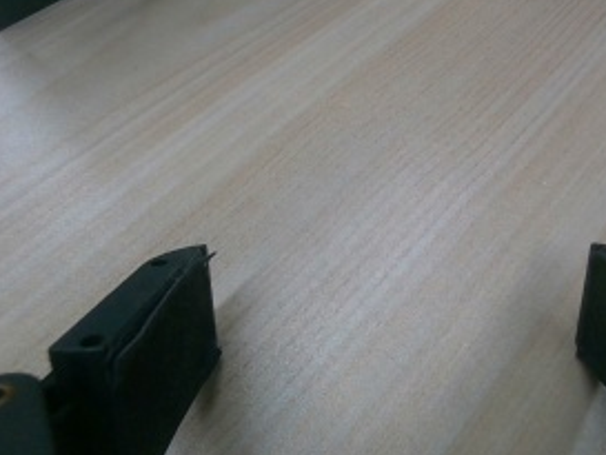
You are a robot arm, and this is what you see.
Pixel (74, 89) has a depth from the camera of 15.1 centimetres.
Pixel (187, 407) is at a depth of 8.2 centimetres.
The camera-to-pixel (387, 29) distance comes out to 15.4 centimetres.
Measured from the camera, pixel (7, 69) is 15.8 centimetres away.
